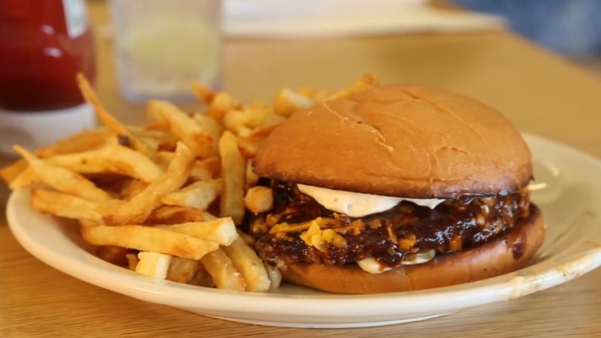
Input: Say how far the crispy golden fry near <149, 239> is from the bottom bun near <434, 268>. Give it in cm. Digits only.
Output: 11.4
Input: how wide would u say the burger is
Give it in cm. Digits only.
Output: 11.1
Input: The burger patty: how long (cm)? Digits only.
Output: 11.0
Input: Quick question, how long is the bottom bun near <434, 268> (cm)? Digits only.
Output: 10.3
